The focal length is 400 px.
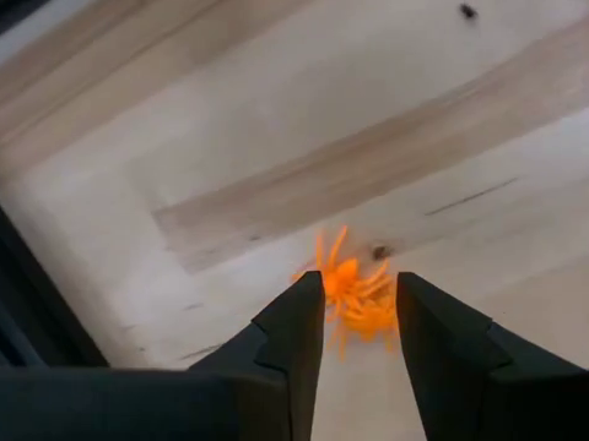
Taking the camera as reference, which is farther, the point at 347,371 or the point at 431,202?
the point at 347,371

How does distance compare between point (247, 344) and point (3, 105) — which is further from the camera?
point (3, 105)

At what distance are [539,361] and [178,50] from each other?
0.371 feet

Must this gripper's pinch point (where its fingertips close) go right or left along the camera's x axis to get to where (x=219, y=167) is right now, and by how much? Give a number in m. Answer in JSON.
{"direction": "left", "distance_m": 0.042}

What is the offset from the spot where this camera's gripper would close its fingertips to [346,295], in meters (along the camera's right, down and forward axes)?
(-0.003, 0.004, 0.017)

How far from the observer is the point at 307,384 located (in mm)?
72

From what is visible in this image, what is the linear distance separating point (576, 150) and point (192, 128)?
10.8 cm

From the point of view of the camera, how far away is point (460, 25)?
0.098 m

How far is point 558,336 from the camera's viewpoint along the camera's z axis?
11.6cm

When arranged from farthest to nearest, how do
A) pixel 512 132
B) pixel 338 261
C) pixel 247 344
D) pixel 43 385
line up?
pixel 338 261, pixel 512 132, pixel 247 344, pixel 43 385

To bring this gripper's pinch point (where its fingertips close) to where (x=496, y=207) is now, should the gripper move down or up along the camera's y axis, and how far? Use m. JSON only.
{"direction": "up", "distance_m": 0.024}

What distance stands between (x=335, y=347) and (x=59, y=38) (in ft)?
0.410

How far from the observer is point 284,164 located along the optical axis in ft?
0.386

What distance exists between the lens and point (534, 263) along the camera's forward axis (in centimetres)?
11.2

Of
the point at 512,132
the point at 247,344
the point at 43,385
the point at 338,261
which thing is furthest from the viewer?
the point at 338,261

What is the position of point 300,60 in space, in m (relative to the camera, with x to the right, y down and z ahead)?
(0.002, -0.043, 0.108)

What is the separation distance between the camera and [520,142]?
0.338 ft

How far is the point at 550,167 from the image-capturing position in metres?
0.103

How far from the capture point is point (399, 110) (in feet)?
0.351

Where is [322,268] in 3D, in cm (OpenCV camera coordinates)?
(0.9, 1.5, 12.5)

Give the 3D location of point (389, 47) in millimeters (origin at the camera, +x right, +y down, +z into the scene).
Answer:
(25, -46, 103)

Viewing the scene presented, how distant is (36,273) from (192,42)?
3.77 inches

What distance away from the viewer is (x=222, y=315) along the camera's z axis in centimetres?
13.7

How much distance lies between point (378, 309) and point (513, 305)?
41mm

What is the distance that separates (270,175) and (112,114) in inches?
1.99

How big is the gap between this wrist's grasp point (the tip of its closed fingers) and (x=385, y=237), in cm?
2.0

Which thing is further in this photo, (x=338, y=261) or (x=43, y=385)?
(x=338, y=261)
